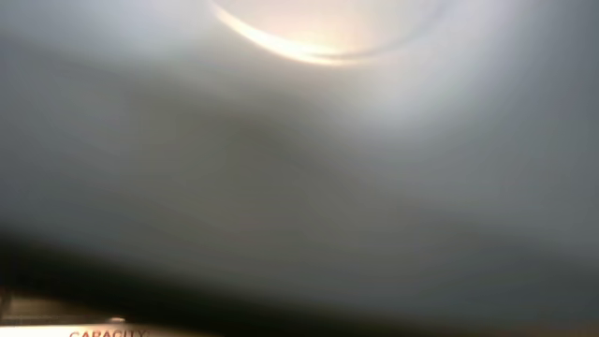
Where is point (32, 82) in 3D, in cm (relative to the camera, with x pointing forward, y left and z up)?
(7.6, 6.7, 2.2)

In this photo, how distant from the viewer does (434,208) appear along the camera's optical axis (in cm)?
10.8

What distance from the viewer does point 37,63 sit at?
7.7 centimetres

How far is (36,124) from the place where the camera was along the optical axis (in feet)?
0.246

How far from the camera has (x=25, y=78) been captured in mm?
76

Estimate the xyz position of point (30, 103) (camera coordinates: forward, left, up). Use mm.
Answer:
(75, 67, 16)

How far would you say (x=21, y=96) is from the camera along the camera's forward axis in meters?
0.075

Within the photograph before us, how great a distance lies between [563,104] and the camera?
12.9 cm

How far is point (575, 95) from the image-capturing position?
130mm

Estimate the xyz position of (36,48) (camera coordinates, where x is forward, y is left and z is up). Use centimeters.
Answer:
(7.7, 6.8, 3.1)

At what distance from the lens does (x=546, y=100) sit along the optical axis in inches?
4.94

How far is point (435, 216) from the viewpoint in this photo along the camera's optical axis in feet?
0.355
